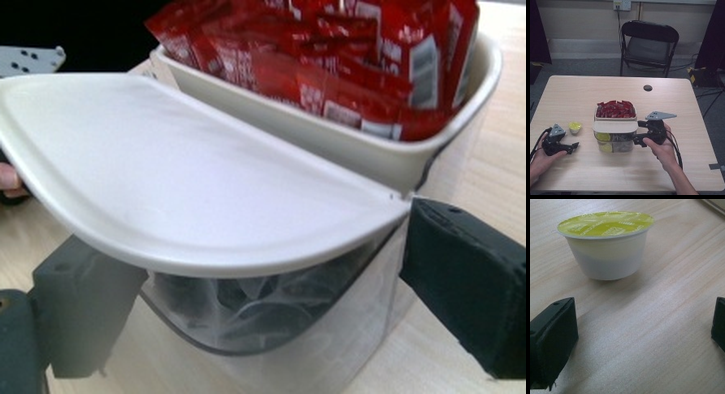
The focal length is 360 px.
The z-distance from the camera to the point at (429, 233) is 0.09 m.
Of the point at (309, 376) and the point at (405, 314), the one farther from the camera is the point at (405, 314).
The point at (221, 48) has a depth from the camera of 0.15 m.
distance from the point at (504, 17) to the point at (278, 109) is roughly 0.38 m
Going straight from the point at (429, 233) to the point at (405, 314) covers 0.14 m.
